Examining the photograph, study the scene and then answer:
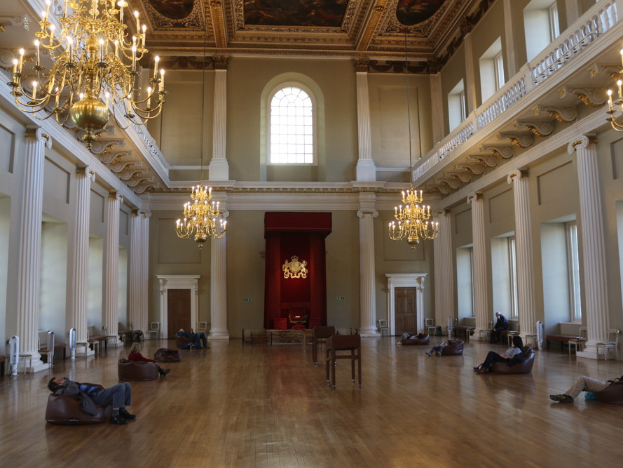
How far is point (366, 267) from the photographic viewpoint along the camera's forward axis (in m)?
20.8

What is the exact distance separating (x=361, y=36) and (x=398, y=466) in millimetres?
18971

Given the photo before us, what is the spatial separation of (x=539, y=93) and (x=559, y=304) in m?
5.95

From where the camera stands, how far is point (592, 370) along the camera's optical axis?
9876mm

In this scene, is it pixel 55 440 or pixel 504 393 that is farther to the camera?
pixel 504 393

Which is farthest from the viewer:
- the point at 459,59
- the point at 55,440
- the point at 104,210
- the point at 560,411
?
the point at 459,59

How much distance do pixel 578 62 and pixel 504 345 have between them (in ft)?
28.4

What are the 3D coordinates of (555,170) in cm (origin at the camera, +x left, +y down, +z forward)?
(-631, -165, 1385)

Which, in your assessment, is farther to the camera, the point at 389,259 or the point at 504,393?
the point at 389,259

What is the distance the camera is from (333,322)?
20.9 meters

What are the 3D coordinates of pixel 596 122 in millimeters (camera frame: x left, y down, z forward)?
(-6217, -2429, 11670)

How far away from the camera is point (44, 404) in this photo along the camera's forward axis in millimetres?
7303

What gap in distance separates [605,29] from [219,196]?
14221 mm

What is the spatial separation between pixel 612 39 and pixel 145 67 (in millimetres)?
16950

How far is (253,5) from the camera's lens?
770 inches

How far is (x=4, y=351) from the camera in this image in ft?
33.1

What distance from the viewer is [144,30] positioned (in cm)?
601

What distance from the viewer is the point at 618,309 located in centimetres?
1150

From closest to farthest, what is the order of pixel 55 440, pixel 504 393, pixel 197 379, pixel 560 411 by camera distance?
pixel 55 440 → pixel 560 411 → pixel 504 393 → pixel 197 379

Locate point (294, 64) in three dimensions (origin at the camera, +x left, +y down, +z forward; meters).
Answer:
(0.69, -6.99, 22.00)

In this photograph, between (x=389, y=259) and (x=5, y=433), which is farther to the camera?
(x=389, y=259)

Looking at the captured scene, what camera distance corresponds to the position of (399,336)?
68.3 ft

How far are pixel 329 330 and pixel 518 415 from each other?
6469mm
